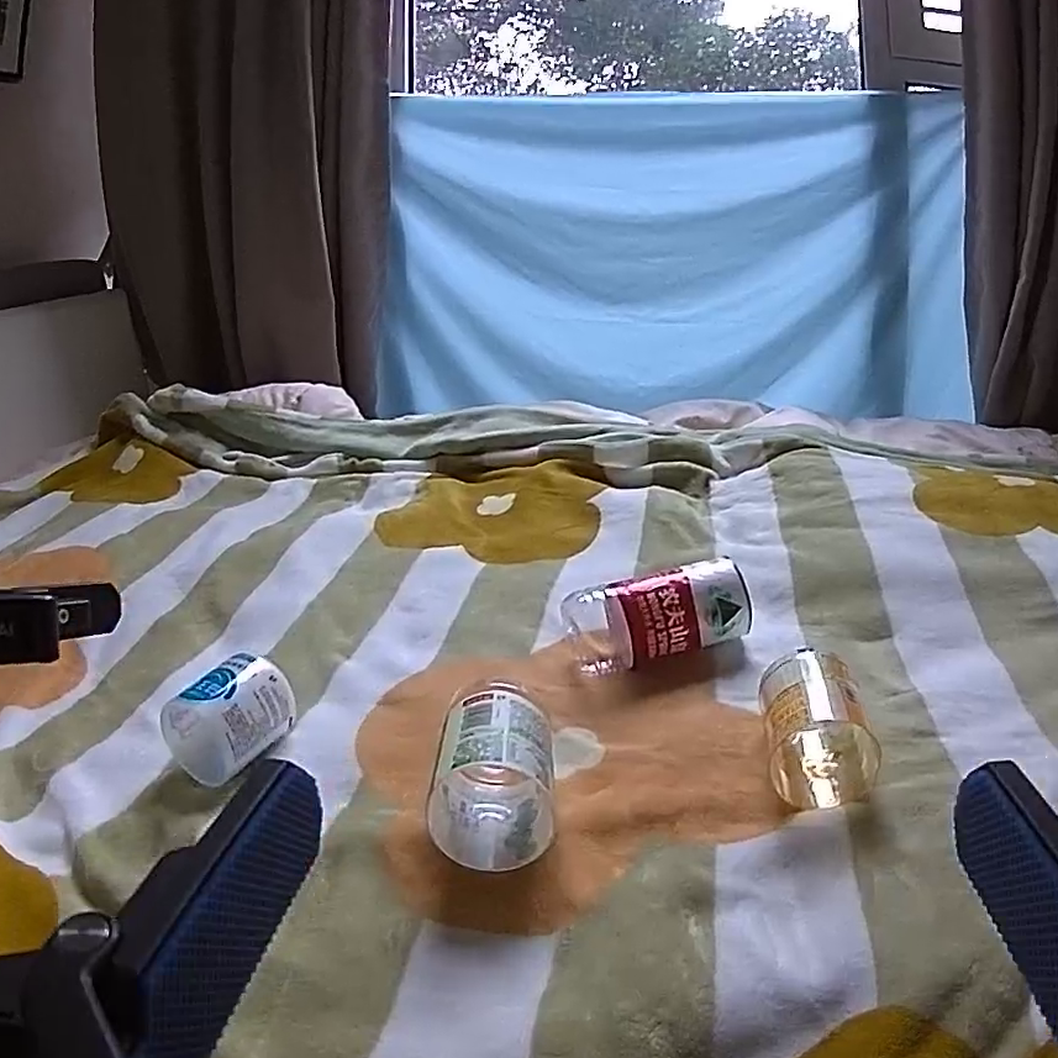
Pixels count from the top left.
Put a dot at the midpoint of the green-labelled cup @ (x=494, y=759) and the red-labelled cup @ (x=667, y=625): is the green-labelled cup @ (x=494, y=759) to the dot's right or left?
left
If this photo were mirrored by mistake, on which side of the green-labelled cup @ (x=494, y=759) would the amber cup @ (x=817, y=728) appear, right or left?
left
